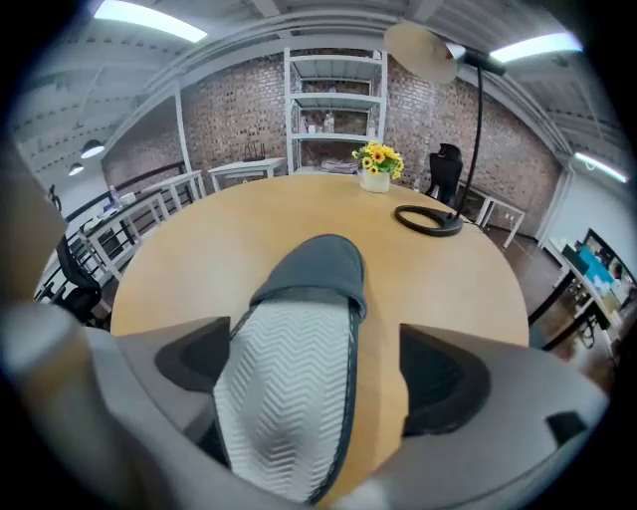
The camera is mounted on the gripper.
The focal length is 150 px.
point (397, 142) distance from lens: 178 centimetres
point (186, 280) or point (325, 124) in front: point (186, 280)
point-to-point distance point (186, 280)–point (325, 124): 196 centimetres
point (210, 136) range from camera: 194 centimetres
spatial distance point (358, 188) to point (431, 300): 52 centimetres
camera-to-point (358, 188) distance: 58 centimetres
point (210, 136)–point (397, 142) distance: 311 centimetres
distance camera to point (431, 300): 17 centimetres
